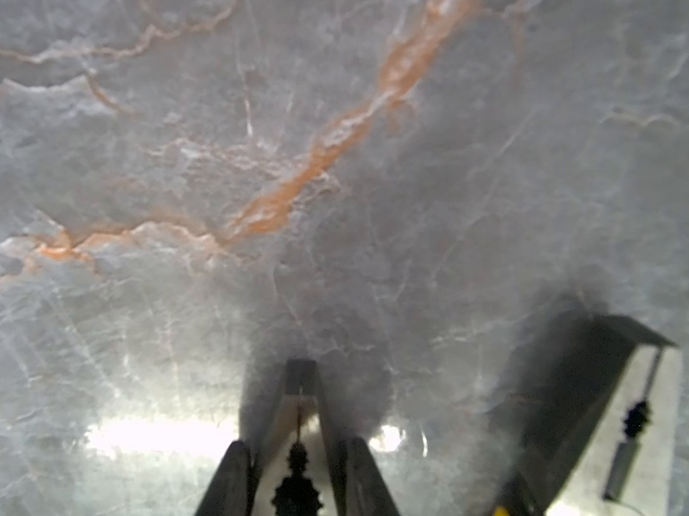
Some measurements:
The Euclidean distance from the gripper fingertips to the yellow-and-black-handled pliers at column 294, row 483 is 0.013 meters.
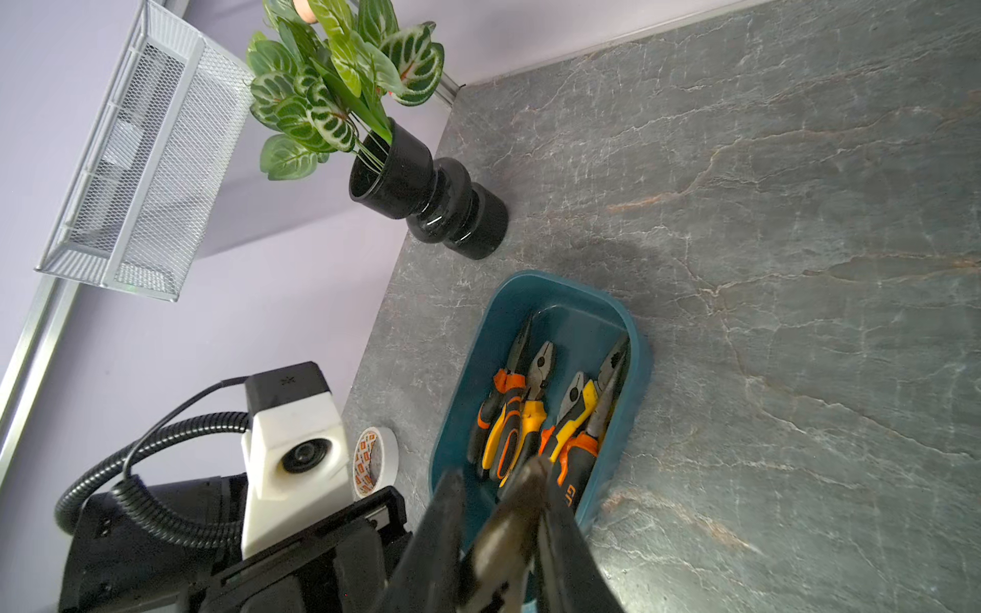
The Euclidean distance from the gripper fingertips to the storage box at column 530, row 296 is 0.269 meters.
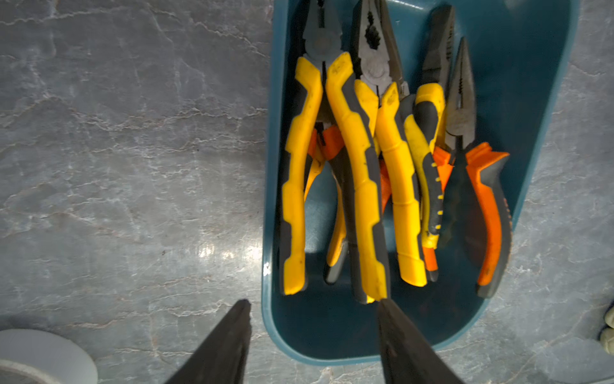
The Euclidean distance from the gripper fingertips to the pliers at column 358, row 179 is 0.067 meters.
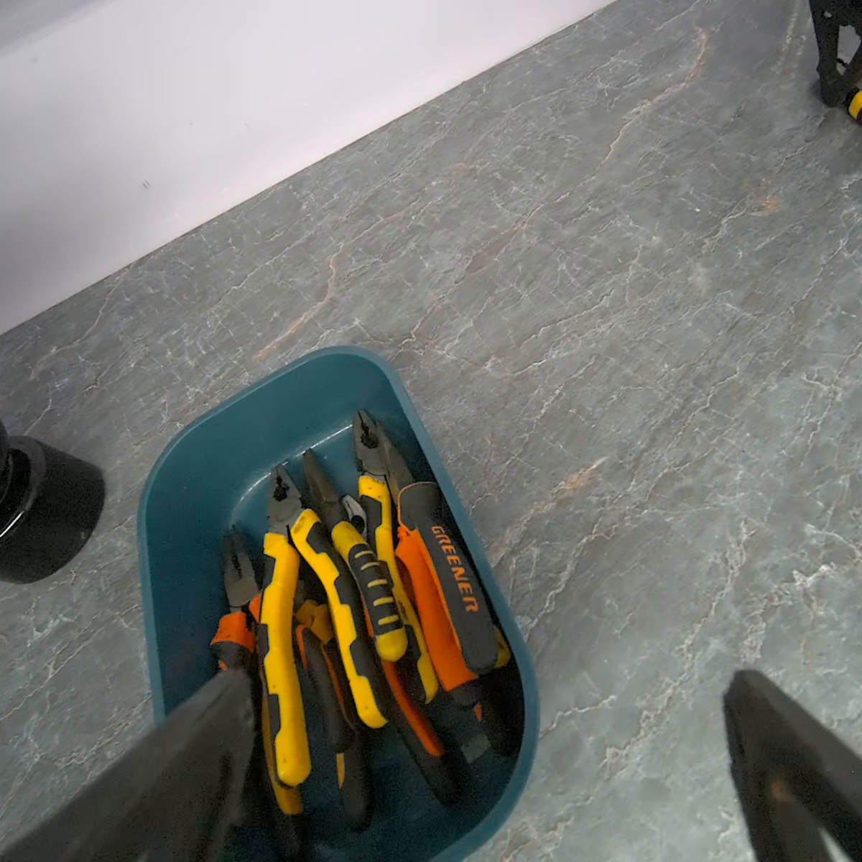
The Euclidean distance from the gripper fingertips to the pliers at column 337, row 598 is 0.162 meters.
